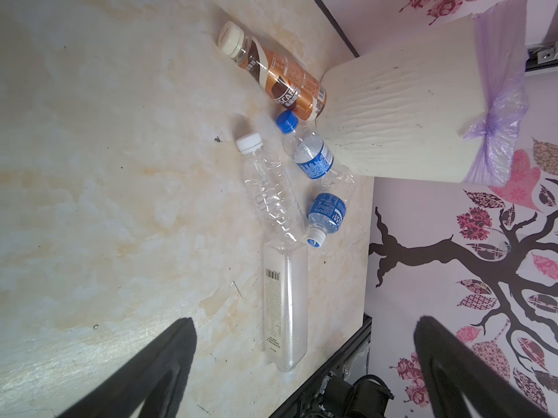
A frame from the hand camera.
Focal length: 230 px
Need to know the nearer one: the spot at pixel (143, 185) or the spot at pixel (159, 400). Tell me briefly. Going with the spot at pixel (159, 400).
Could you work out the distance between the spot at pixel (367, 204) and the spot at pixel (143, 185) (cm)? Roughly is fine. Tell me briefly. Around 61cm, point to point.
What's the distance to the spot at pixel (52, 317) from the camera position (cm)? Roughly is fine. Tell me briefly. Roughly 21cm from the viewpoint.
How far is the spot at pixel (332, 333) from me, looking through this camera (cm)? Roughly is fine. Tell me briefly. About 58cm from the camera.
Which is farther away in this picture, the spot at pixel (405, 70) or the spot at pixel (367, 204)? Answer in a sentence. The spot at pixel (367, 204), it's more distant.
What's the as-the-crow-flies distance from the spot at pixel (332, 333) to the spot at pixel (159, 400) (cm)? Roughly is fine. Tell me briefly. Around 57cm, point to point.
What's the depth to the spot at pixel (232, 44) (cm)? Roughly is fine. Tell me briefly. 27cm, roughly.
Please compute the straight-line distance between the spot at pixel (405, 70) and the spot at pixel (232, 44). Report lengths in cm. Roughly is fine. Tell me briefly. Somewhere around 25cm.
